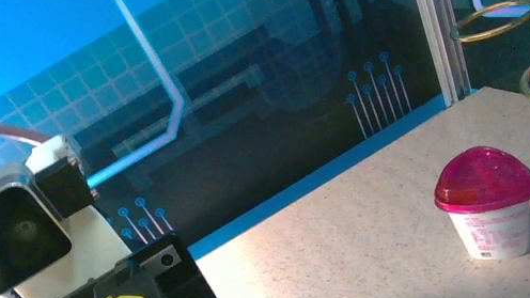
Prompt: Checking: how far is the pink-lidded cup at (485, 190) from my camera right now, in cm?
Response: 43.7

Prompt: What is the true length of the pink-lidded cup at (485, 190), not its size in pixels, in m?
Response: 0.132

